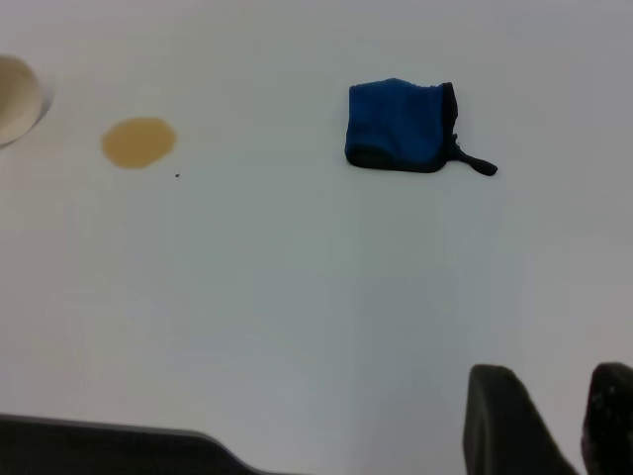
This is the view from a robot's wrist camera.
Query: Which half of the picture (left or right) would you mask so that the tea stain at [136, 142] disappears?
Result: left
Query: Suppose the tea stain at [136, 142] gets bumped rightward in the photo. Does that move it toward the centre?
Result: yes
